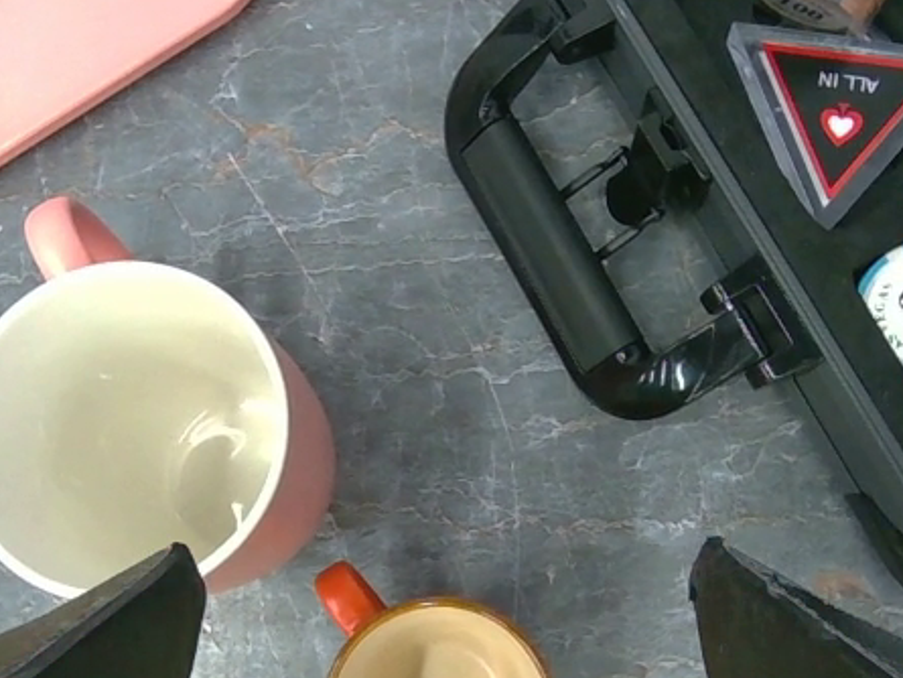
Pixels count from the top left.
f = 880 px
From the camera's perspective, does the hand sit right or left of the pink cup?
right

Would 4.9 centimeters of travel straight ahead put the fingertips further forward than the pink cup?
no

